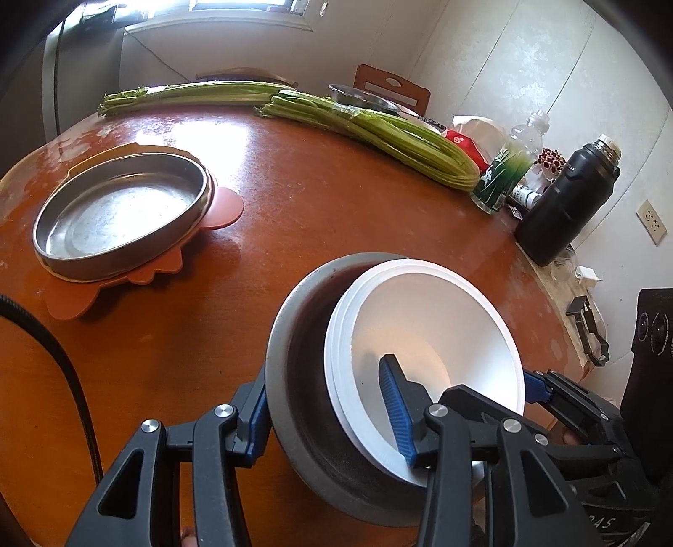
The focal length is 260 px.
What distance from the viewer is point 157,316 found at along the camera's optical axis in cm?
13.3

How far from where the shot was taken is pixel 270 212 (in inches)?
8.53

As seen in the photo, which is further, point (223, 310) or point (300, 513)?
point (223, 310)

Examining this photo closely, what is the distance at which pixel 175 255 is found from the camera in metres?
0.130

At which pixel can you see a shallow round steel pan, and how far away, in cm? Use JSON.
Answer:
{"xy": [122, 215], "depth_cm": 13.4}

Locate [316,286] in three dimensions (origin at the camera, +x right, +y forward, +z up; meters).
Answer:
(-0.008, 0.114, 0.003)

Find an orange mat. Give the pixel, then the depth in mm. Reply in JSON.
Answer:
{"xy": [223, 206], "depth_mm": 164}

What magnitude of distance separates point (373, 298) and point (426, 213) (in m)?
0.238

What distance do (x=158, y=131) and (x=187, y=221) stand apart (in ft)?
0.938

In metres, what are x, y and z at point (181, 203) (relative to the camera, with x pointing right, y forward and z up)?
(-0.111, 0.155, 0.066)

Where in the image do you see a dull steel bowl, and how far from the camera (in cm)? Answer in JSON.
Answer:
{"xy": [295, 379], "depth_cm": 9.4}

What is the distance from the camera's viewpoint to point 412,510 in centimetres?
6.6

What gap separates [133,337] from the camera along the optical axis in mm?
120

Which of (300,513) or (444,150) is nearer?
(300,513)

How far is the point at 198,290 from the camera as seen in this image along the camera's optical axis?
0.502ft

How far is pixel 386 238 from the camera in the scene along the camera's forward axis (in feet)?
0.805

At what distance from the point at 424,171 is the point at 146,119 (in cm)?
49.3

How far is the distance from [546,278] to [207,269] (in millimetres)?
518

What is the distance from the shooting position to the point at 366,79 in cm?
87.8

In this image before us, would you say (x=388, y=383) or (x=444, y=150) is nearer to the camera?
(x=388, y=383)
